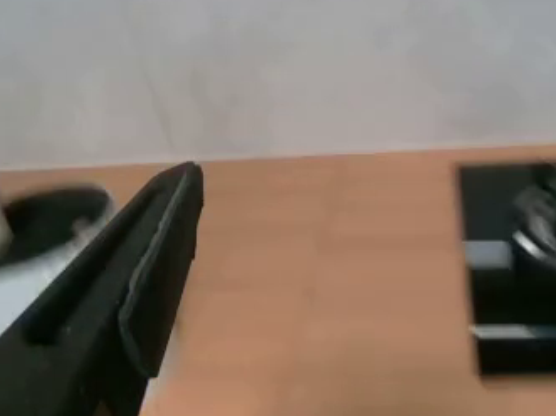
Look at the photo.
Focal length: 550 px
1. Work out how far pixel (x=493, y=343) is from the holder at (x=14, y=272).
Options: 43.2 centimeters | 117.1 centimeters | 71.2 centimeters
43.2 centimeters
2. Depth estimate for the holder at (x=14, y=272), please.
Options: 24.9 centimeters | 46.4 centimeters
46.4 centimeters
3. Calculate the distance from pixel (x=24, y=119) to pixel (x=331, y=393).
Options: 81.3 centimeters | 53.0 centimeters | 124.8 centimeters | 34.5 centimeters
81.3 centimeters
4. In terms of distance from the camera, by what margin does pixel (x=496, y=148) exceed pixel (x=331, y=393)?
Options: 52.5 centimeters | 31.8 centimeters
31.8 centimeters
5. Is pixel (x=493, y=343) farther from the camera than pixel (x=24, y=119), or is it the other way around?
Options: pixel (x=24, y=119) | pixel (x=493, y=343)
pixel (x=24, y=119)
